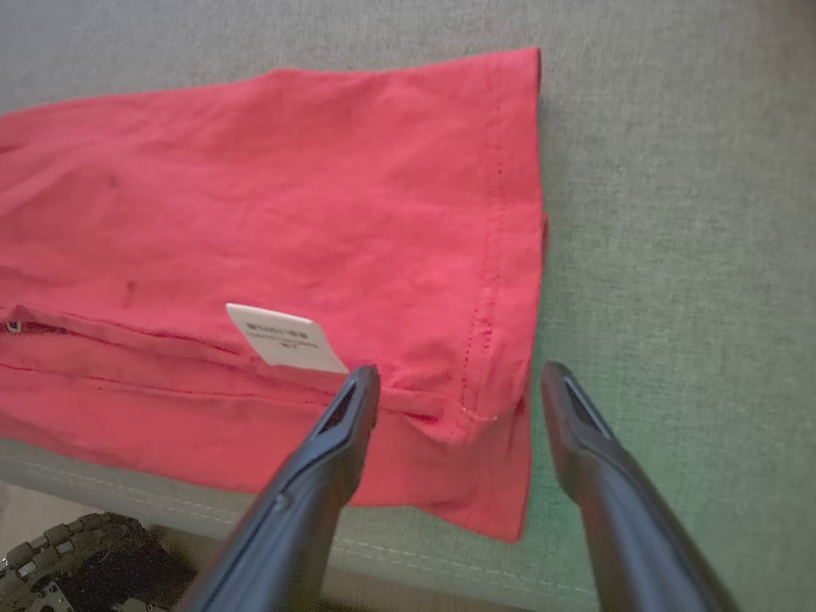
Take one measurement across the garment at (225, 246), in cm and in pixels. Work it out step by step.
Real size ≈ 15.3 cm
Endpoints: (225, 84), (225, 487)
Size in pixels = 487 − 84 = 403 px
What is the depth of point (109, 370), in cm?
16.2
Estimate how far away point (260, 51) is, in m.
0.181
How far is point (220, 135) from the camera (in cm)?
15.6
